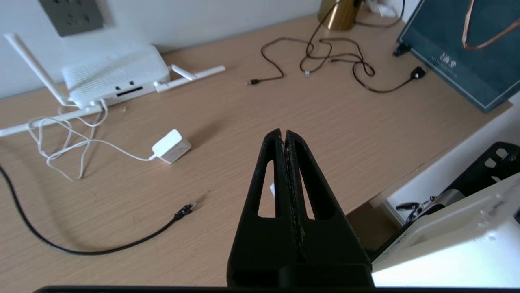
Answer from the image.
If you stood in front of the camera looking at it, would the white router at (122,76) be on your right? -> Yes.
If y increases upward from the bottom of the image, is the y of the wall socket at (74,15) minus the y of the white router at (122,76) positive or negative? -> Positive.
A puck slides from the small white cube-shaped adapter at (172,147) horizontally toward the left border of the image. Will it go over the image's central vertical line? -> No.
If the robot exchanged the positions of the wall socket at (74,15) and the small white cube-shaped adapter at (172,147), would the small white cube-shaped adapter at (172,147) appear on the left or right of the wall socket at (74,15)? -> Left.
